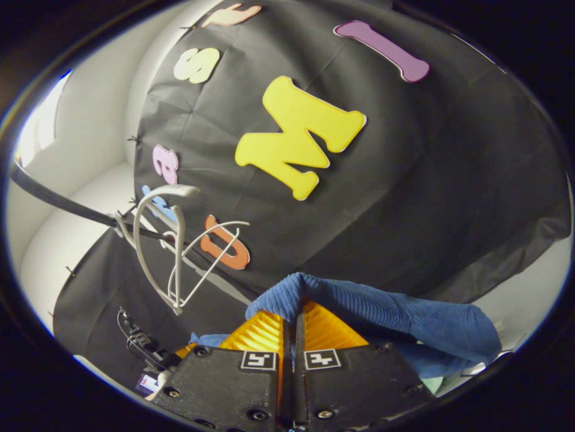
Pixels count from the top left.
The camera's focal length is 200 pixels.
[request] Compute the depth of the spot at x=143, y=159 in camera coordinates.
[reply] 83.2 cm.
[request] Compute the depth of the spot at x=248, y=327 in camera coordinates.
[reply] 9.3 cm.
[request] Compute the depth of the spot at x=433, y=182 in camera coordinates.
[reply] 42.6 cm.
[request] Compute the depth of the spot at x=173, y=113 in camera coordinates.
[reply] 61.7 cm.
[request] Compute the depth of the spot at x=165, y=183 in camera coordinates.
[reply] 84.2 cm.
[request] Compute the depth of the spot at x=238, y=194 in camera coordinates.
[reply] 68.2 cm.
